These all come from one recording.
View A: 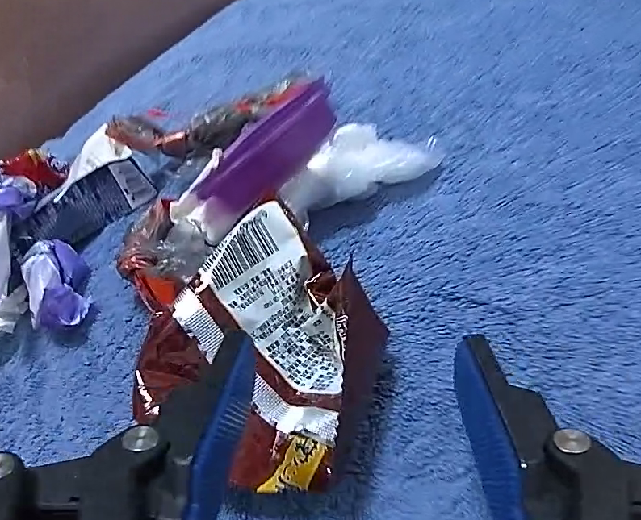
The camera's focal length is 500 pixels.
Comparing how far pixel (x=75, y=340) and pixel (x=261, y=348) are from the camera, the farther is pixel (x=75, y=340).
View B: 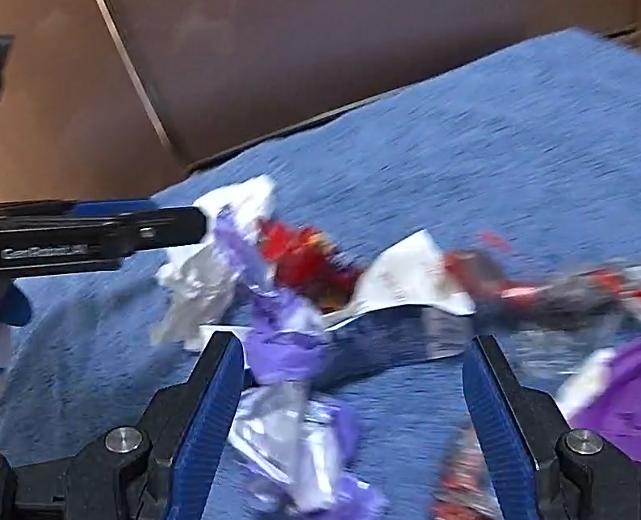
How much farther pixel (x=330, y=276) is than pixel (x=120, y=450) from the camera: 17.6 centimeters.
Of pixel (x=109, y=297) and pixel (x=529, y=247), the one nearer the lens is pixel (x=529, y=247).
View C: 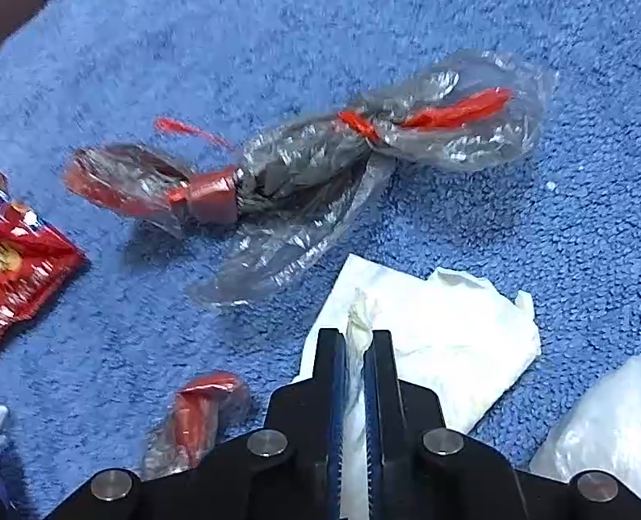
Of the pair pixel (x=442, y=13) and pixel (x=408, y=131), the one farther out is pixel (x=442, y=13).
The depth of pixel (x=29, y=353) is 16.2 centimeters.
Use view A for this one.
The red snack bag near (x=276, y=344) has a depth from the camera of 18.2 centimeters.
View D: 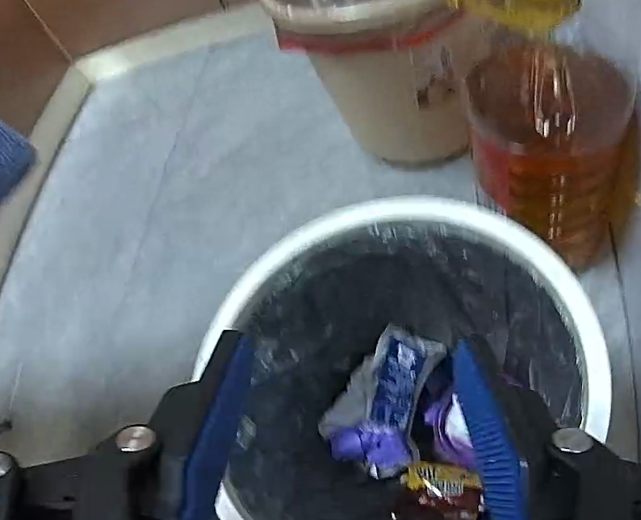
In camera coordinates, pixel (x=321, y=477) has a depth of 35.9 centimeters.
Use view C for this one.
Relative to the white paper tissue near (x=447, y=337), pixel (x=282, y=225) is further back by 2.4 centimeters.
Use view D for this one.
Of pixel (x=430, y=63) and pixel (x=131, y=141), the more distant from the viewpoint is pixel (x=131, y=141).
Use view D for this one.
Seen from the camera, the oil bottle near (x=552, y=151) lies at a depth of 35.4 centimeters.
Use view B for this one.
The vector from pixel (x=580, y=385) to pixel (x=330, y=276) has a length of 13.1 centimeters.
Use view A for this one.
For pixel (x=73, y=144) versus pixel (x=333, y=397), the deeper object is pixel (x=73, y=144).
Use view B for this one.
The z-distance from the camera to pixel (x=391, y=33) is 46.1 centimeters.
